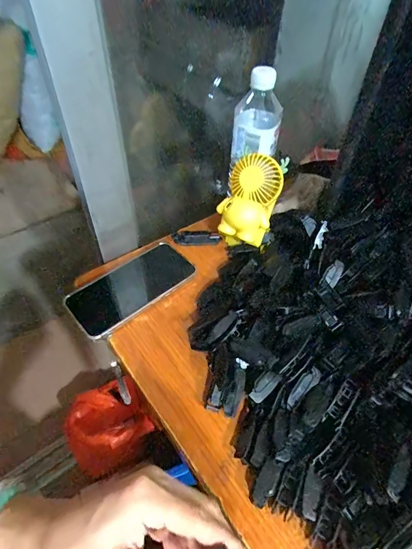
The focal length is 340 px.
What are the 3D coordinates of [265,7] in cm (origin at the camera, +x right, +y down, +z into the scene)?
(10.7, -47.8, 60.4)

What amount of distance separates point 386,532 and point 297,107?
3.390 feet

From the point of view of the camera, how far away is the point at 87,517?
200mm

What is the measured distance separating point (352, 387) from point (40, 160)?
1618 millimetres

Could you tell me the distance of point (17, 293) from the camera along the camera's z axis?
1238 mm

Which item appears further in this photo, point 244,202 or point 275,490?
point 244,202

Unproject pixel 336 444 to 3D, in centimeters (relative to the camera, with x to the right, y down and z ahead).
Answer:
(11.5, 15.0, 29.8)

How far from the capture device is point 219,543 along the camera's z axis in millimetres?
202

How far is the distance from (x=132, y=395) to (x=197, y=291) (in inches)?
19.26

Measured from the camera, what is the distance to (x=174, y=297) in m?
0.444

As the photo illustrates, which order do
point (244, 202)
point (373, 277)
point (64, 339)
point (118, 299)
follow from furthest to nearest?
point (64, 339) > point (118, 299) > point (244, 202) > point (373, 277)

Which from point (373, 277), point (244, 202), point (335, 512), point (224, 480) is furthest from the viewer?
point (244, 202)

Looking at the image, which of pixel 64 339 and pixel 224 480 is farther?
pixel 64 339

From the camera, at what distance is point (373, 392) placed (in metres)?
0.308

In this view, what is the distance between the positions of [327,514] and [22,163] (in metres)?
1.669

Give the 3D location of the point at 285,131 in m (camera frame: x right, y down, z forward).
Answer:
(0.247, -0.444, 1.048)

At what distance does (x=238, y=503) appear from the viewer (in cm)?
29.7

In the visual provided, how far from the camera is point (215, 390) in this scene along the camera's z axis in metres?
0.349

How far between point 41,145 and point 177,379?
5.815 ft

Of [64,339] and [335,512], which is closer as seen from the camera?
[335,512]

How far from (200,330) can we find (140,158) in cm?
40.4

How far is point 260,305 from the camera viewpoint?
380 millimetres

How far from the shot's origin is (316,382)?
323 millimetres
